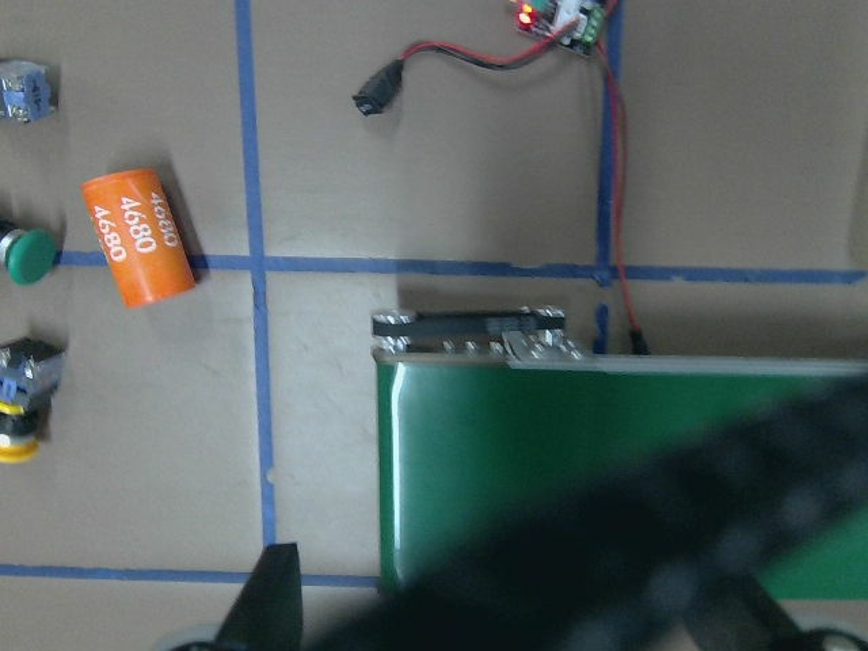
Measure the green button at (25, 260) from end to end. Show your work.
Physical size ~ 3.5 cm
Opposite edges: (9, 274), (52, 240)
Size in pixels = sqrt((52 - 9)**2 + (274 - 240)**2) = 55 px
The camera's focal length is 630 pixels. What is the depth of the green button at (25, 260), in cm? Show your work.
Distance from the camera = focal length * physical size / size in pixels = 630 * 3.5 / 55 = 40.1 cm
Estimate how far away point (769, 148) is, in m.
0.421
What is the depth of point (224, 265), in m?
0.436
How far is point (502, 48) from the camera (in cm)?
40.7
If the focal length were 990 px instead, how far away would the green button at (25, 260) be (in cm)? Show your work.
Distance from the camera = focal length * physical size / size in pixels = 990 * 3.5 / 55 = 63.0 cm
